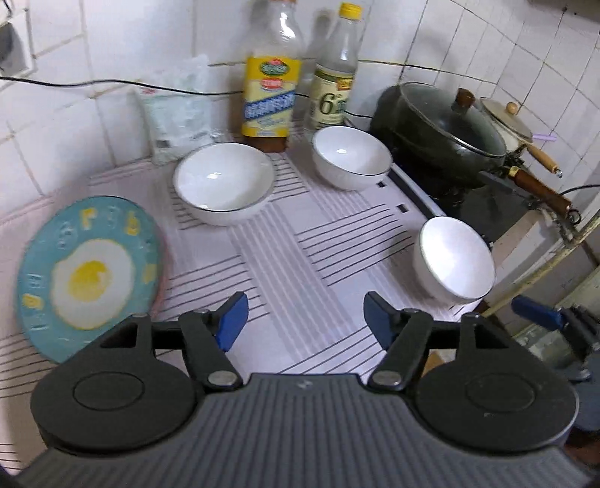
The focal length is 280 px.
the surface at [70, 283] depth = 0.231 m
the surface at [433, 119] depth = 0.422 m
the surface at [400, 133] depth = 0.503 m
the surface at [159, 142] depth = 0.350 m
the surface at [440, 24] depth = 0.467 m
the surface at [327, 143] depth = 0.418 m
